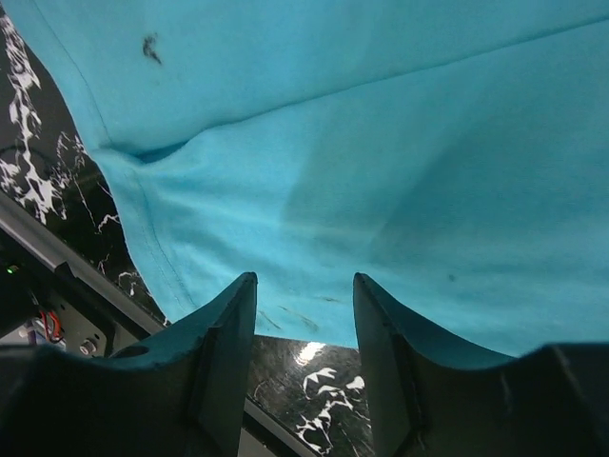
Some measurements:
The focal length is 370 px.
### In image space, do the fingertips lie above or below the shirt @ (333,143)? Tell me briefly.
The fingertips appear below the shirt @ (333,143) in the 2D image.

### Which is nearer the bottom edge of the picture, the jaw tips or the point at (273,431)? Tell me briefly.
The point at (273,431) is closer to the bottom edge than the jaw tips.

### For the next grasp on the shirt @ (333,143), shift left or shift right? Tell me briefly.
Easy: right.

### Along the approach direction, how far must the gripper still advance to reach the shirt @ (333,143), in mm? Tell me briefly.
Roughly 40 mm.

